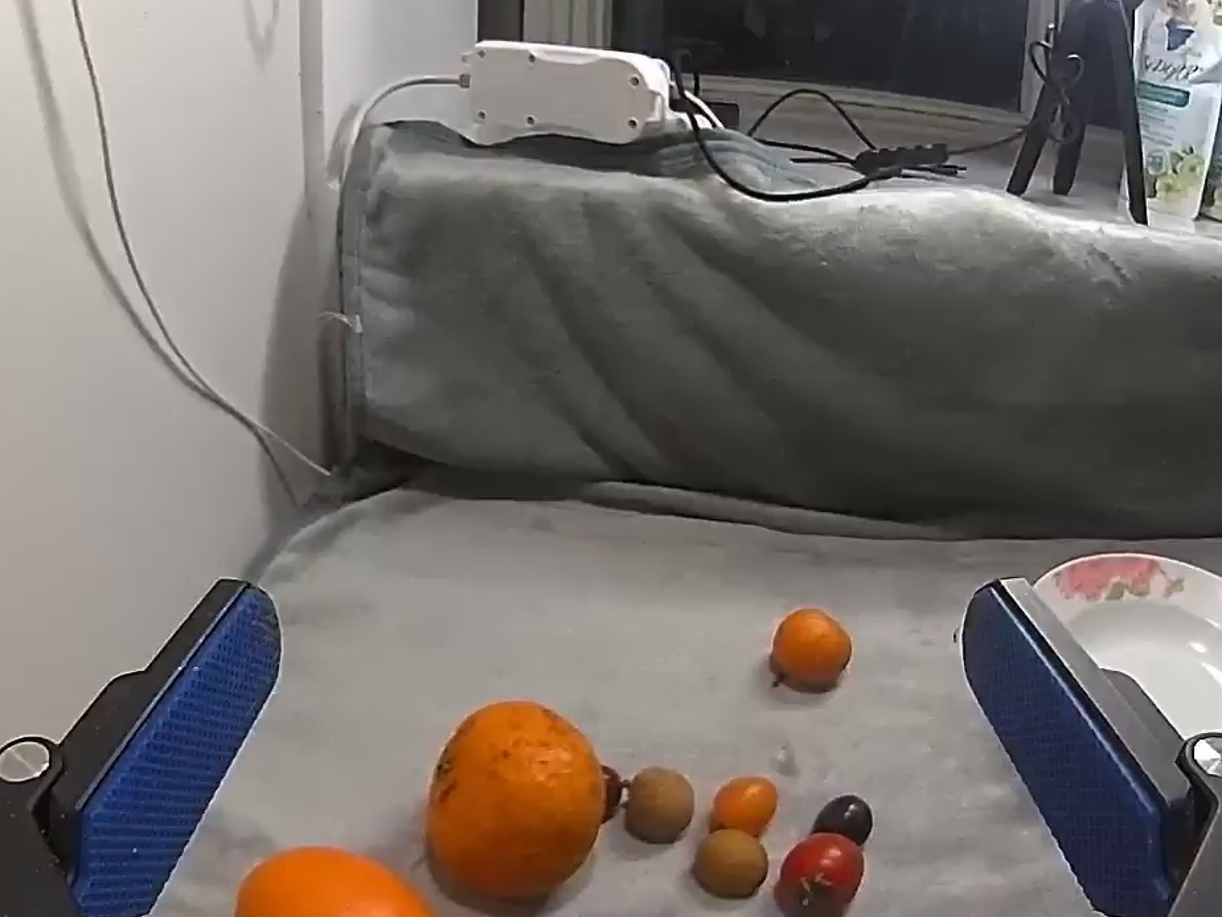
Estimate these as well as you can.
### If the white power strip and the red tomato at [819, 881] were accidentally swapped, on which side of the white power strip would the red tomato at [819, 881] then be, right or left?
left

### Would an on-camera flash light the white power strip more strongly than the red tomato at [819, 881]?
no

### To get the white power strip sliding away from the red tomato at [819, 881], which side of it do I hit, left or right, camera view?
right

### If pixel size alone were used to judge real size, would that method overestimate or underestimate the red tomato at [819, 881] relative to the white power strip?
overestimate

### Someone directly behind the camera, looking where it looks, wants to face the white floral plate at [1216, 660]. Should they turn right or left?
right

